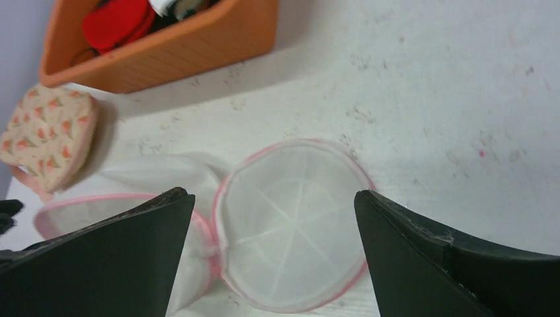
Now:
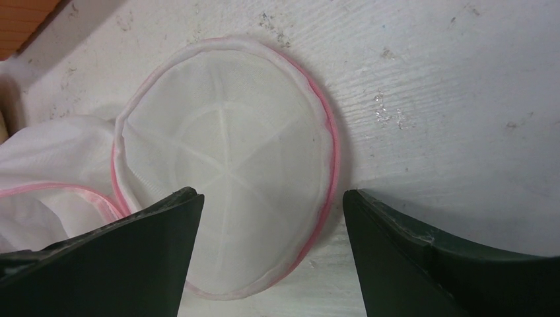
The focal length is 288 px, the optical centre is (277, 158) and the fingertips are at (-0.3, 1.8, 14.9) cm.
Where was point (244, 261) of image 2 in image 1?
[294, 290]
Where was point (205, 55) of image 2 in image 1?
[302, 148]
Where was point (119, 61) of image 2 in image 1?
[223, 126]
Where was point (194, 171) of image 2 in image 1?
[270, 217]
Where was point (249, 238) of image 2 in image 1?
[302, 274]
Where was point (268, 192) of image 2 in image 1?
[323, 245]
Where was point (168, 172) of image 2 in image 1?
[250, 212]
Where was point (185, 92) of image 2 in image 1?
[281, 165]
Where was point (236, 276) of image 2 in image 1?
[288, 297]
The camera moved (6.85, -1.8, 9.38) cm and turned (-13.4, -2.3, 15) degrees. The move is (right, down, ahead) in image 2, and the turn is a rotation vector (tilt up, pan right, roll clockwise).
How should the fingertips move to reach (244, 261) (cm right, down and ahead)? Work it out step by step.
Same point in image 1: (294, 290)
Lens distortion: small
With the camera's turn undone = (294, 290) rotated by (13.4, 2.3, -15) degrees = (327, 207)
Disparity in x = 327 - 244 = 83 px
Pixels from centre = 327 - 277 = 50 px
Depth = (focal length * move right - pixels from centre * move ahead) / disparity = (288 * 6.85 - 50 * 9.38) / 83 = (1972.8 - 469) / 83 = 1503.8 / 83 = 18.1 cm
Right of the camera = (x - centre x) * depth / focal length = (244 - 277) * 18.1 / 288 = -2.1 cm
Down from the camera = (y - centre y) * depth / focal length = (261 - 158) * 18.1 / 288 = 6.5 cm
Offset = (right, down, depth) - fingertips = (-2.1, 6.5, 18.1) - (-0.3, 1.8, 14.9) = (-1.8, 4.7, 3.2) cm
If I closed now, would that point be between the fingertips? no
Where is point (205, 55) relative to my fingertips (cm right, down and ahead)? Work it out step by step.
Same point in image 1: (302, 148)
Lens distortion: small
With the camera's turn undone = (302, 148) rotated by (13.4, 2.3, -15) degrees = (302, 71)
Disparity in x = 302 - 205 = 97 px
Pixels from centre = 302 - 277 = 25 px
Depth = (focal length * move right - pixels from centre * move ahead) / disparity = (288 * 6.85 - 25 * 9.38) / 97 = (1972.8 - 234.5) / 97 = 1738.3 / 97 = 17.9 cm
Right of the camera = (x - centre x) * depth / focal length = (205 - 277) * 17.9 / 288 = -4.5 cm
Down from the camera = (y - centre y) * depth / focal length = (55 - 158) * 17.9 / 288 = -6.4 cm
Offset = (right, down, depth) - fingertips = (-4.5, -6.4, 17.9) - (-0.3, 1.8, 14.9) = (-4.2, -8.2, 3.0) cm
If I closed now, would that point be between the fingertips? no
